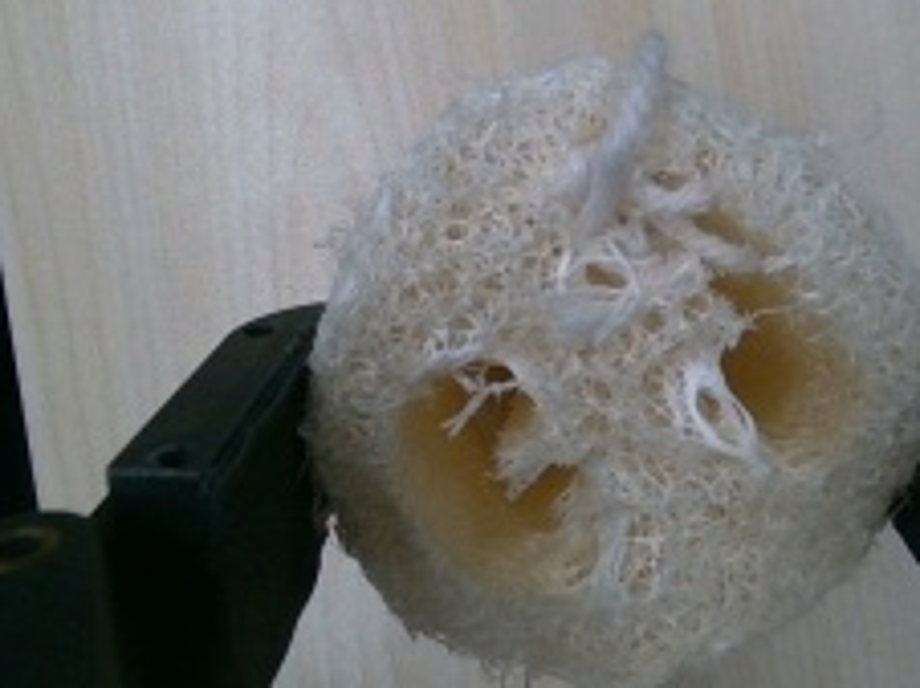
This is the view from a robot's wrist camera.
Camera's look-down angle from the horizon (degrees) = 80 degrees
